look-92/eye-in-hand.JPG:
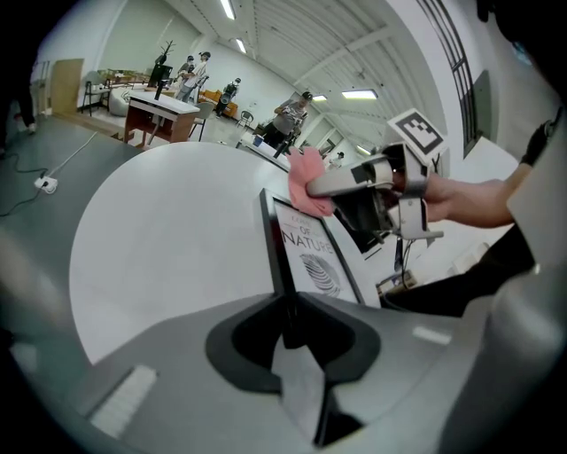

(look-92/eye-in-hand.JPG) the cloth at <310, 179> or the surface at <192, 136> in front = The cloth at <310, 179>
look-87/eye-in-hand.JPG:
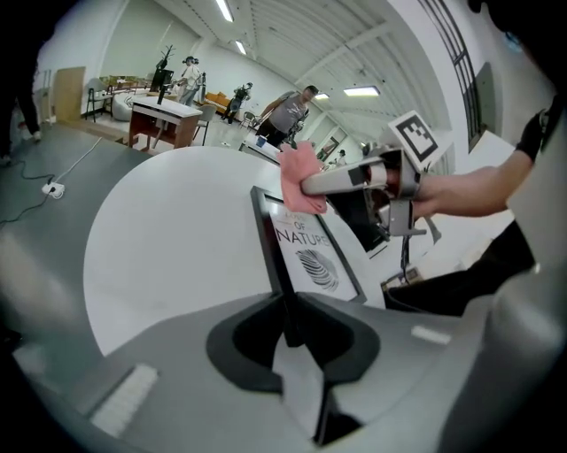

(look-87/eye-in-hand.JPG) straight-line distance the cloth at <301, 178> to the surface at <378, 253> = 1.332 m
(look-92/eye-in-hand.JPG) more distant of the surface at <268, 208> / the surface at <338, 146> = The surface at <338, 146>
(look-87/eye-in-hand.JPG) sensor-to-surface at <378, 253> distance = 1.136 m
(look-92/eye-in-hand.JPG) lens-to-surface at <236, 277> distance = 0.109 m
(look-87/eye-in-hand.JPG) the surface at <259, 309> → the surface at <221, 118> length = 5.867 m
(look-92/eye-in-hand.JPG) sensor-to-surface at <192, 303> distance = 0.075 m
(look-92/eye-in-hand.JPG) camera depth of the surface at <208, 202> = 0.140 m
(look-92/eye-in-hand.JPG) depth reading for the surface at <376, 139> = 3.632 m
